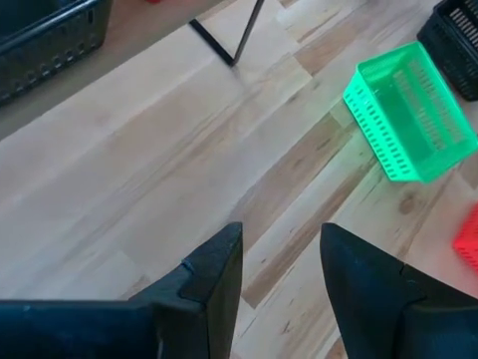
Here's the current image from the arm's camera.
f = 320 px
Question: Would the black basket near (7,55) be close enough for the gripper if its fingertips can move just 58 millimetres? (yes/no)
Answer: No

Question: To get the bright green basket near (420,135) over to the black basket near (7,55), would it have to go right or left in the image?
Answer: Left

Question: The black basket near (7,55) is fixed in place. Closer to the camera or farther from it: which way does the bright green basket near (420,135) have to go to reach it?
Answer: Closer

